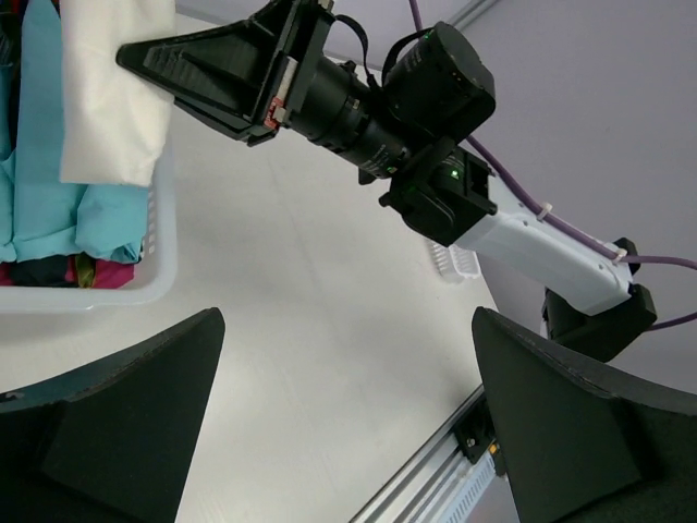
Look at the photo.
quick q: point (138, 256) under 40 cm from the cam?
Yes
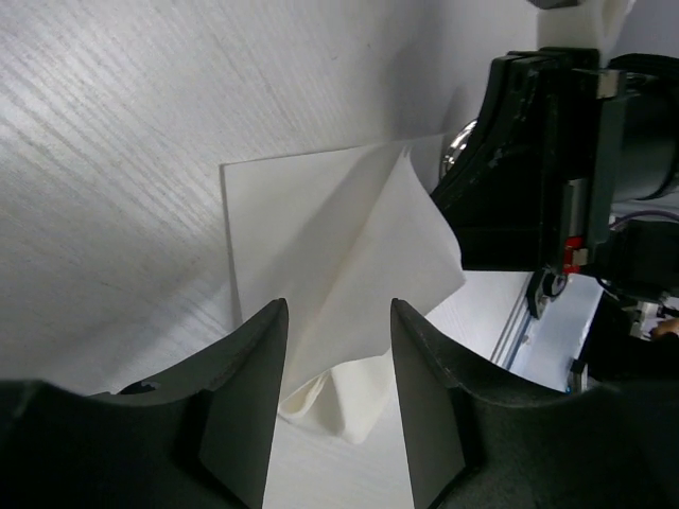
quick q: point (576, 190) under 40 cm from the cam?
Yes
